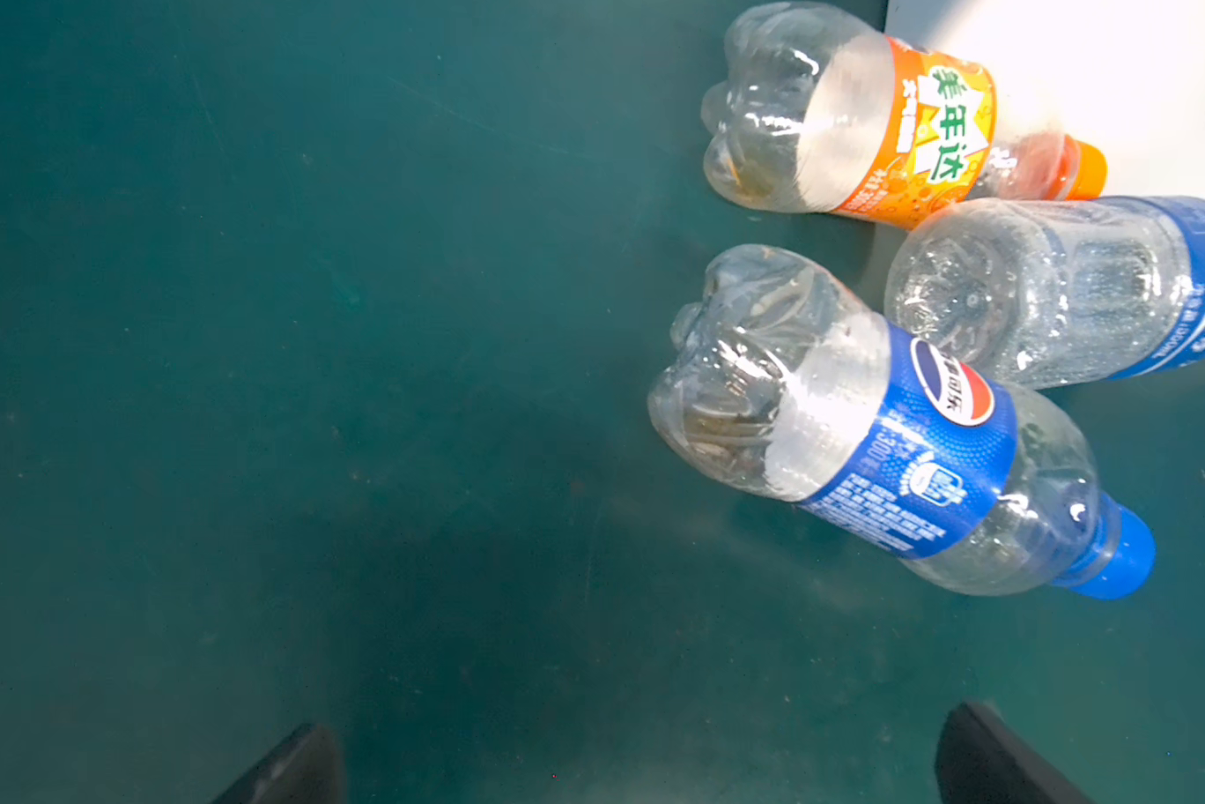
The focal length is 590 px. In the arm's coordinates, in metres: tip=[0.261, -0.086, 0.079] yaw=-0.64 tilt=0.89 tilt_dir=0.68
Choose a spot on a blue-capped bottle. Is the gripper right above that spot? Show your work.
Blue-capped bottle: at (814, 405)
Going straight down, the gripper lands at: (551, 693)
Gap right in the picture ≈ 0.051 m
Gap up in the picture ≈ 0.060 m
Picture right, in the arm's axes = (cos(yaw), sin(yaw)) = (cos(-0.64), sin(-0.64)) = (0.802, -0.597)
Picture up, in the arm's axes = (-sin(yaw), cos(yaw)) = (0.597, 0.802)
Move = gap right × picture right + gap up × picture up = 0.051 × (0.802, -0.597) + 0.060 × (0.597, 0.802) = (0.077, 0.018) m
Goal = tip + move = (0.261, -0.086) + (0.077, 0.018) = (0.338, -0.068) m
Length of the move = √(0.077² + 0.018²) = 0.079 m
Lined up (within 0.02 m)? 0.079 ≥ 0.02, so no
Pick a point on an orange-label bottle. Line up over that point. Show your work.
Orange-label bottle: at (932, 156)
Going straight down, the gripper lands at: (551, 693)
Gap right in the picture ≈ 0.108 m
Gap up in the picture ≈ 0.146 m
Picture right, in the arm's axes = (cos(yaw), sin(yaw)) = (cos(-0.64), sin(-0.64)) = (0.802, -0.597)
Picture up, in the arm's axes = (-sin(yaw), cos(yaw)) = (0.597, 0.802)
Move = gap right × picture right + gap up × picture up = 0.108 × (0.802, -0.597) + 0.146 × (0.597, 0.802) = (0.174, 0.053) m
Goal = tip + move = (0.261, -0.086) + (0.174, 0.053) = (0.435, -0.033) m
Length of the move = √(0.174² + 0.053²) = 0.182 m
Lined up before the move (within 0.02 m)? 0.182 ≥ 0.02, so no
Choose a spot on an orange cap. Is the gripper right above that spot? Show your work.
Orange cap: at (1090, 170)
Going straight down, the gripper lands at: (551, 693)
Gap right in the picture ≈ 0.187 m
Gap up in the picture ≈ 0.163 m
Picture right, in the arm's axes = (cos(yaw), sin(yaw)) = (cos(-0.64), sin(-0.64)) = (0.802, -0.597)
Picture up, in the arm's axes = (-sin(yaw), cos(yaw)) = (0.597, 0.802)
Move = gap right × picture right + gap up × picture up = 0.187 × (0.802, -0.597) + 0.163 × (0.597, 0.802) = (0.247, 0.019) m
Goal = tip + move = (0.261, -0.086) + (0.247, 0.019) = (0.508, -0.067) m
Length of the move = √(0.247² + 0.019²) = 0.248 m
Lined up (within 0.02 m)? 0.248 ≥ 0.02, so no
